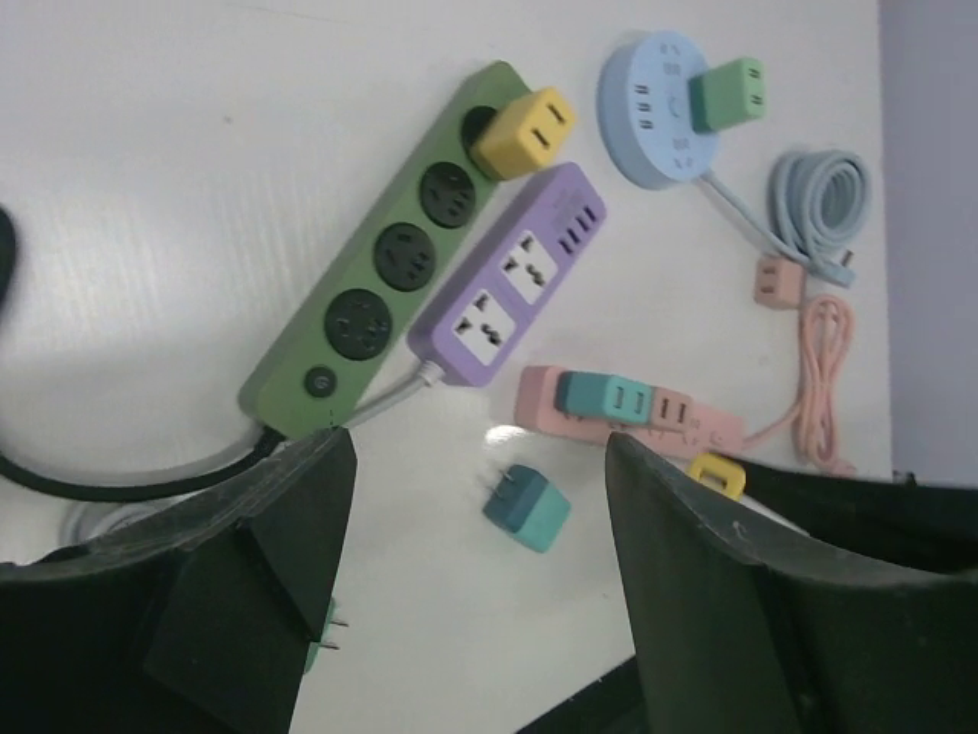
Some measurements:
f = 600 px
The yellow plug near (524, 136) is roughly 56 mm across.
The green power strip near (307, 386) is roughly 49 mm across.
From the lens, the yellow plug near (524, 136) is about 302 mm away.
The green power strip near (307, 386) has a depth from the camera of 291 mm.
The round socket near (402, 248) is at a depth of 315 mm.
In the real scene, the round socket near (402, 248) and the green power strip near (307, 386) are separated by 87 mm, point to point.
